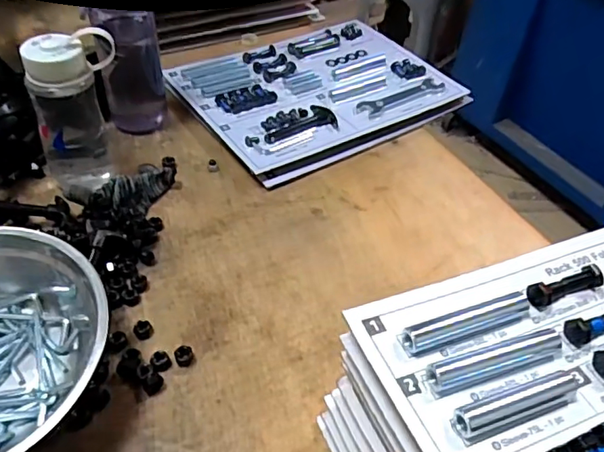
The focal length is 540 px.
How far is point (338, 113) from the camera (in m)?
0.788
